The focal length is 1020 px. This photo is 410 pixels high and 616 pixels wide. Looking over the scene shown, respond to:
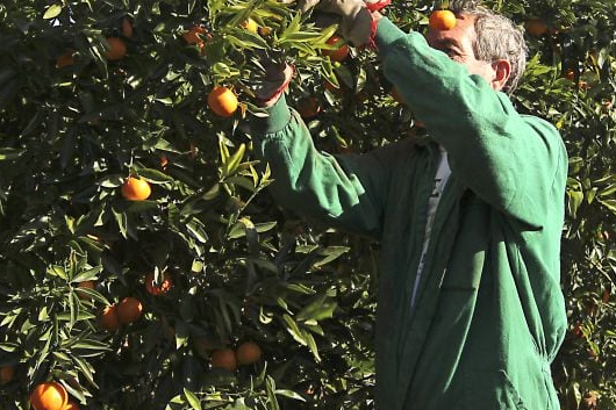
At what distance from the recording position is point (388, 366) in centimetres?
234

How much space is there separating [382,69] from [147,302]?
87cm

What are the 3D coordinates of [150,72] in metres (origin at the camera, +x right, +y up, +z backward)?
(-0.36, 0.31, -2.34)

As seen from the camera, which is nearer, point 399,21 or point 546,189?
point 546,189

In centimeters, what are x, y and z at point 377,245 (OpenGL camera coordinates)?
(20, -11, -292)

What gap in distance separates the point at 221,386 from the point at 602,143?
1.62m

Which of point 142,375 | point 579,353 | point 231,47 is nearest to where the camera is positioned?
point 231,47

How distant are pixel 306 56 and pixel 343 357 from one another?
0.99 meters

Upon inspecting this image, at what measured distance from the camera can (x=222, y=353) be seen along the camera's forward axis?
98.0 inches

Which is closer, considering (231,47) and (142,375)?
(231,47)

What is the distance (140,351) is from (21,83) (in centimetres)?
71

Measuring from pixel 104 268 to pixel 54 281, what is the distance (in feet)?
0.43

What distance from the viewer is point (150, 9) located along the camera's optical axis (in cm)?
239

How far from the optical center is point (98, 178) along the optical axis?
2.39m

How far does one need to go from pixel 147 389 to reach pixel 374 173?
0.76 metres

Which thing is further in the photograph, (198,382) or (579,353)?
(579,353)

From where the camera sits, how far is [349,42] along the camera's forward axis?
2.35 meters

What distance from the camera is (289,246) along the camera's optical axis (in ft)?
8.45

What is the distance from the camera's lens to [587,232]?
3354mm

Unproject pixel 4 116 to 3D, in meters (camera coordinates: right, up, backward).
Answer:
(-0.77, 0.23, -2.59)

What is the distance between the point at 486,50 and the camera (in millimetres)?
2376

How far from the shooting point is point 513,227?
7.32ft

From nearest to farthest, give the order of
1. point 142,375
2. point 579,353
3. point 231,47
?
point 231,47
point 142,375
point 579,353
